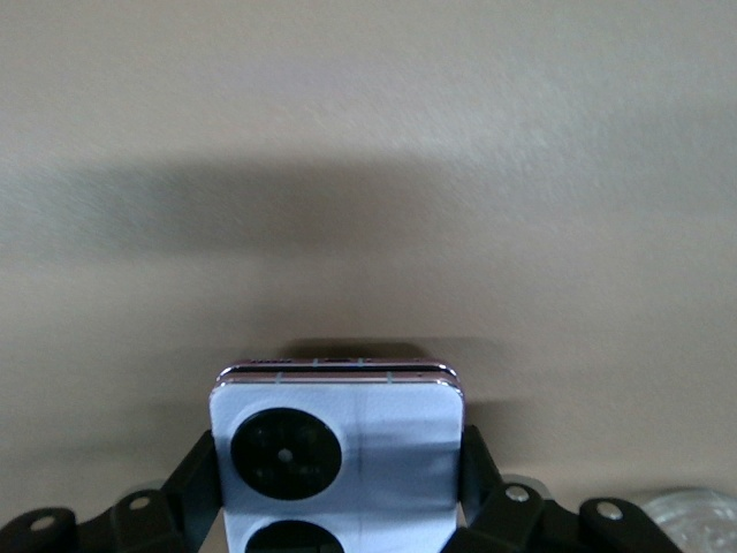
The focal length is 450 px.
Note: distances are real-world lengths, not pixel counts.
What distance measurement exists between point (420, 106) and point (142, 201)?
9.6 cm

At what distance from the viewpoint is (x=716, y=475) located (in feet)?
0.540

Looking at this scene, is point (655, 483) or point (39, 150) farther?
point (655, 483)

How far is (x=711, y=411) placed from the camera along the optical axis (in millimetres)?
159

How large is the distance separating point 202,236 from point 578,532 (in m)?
0.135

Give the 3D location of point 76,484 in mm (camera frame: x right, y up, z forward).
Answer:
(-112, -79, 168)

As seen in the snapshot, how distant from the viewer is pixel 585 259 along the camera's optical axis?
14.9cm

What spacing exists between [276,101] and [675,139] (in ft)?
0.417

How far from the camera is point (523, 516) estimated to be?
0.328 ft

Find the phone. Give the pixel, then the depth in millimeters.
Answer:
[335,442], 127 millimeters

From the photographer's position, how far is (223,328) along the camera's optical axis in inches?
6.10

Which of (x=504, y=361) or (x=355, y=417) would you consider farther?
(x=504, y=361)

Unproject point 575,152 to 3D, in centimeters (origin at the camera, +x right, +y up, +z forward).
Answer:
(6.5, 4.0, 14.2)

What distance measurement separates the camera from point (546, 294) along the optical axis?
151 mm

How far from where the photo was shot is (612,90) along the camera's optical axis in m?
0.138

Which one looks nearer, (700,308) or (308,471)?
(308,471)

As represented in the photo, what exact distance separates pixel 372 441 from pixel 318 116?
0.100m

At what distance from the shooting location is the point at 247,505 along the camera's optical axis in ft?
0.441
